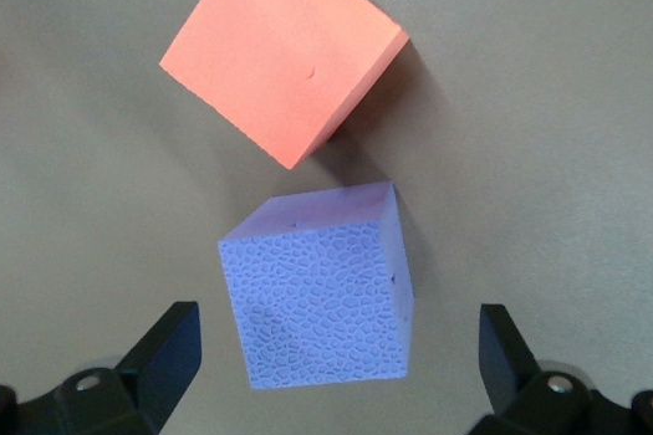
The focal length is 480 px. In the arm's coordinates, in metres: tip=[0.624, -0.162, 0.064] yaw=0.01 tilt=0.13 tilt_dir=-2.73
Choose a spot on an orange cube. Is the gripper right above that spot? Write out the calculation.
Orange cube: pixel (281, 45)
Spot straight below the gripper: (344, 317)
Gap right in the image ~ -0.018 m
Gap up in the image ~ 0.097 m
Image right, in the arm's axes = (cos(yaw), sin(yaw)) = (cos(0.01), sin(0.01)) = (1.000, 0.010)
Image up, in the arm's axes = (-sin(yaw), cos(yaw)) = (-0.010, 1.000)
Move = gap right * image right + gap up * image up = -0.018 * (1.000, 0.010) + 0.097 * (-0.010, 1.000) = (-0.019, 0.097) m
New position = tip + move = (0.624, -0.162) + (-0.019, 0.097) = (0.605, -0.065) m
Length of the move = sqrt((-0.019)**2 + 0.097**2) = 0.099 m
Lined up (within 0.02 m)? 0.099 >= 0.02, so no
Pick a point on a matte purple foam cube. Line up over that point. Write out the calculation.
Matte purple foam cube: pixel (314, 265)
Spot straight below the gripper: (344, 317)
Gap right in the image ~ -0.010 m
Gap up in the image ~ 0.020 m
Image right, in the arm's axes = (cos(yaw), sin(yaw)) = (cos(0.01), sin(0.01)) = (1.000, 0.010)
Image up, in the arm's axes = (-sin(yaw), cos(yaw)) = (-0.010, 1.000)
Move = gap right * image right + gap up * image up = -0.010 * (1.000, 0.010) + 0.020 * (-0.010, 1.000) = (-0.010, 0.020) m
New position = tip + move = (0.624, -0.162) + (-0.010, 0.020) = (0.614, -0.142) m
Length of the move = sqrt((-0.010)**2 + 0.020**2) = 0.022 m
Lined up before moving (within 0.02 m)? 0.022 >= 0.02, so no
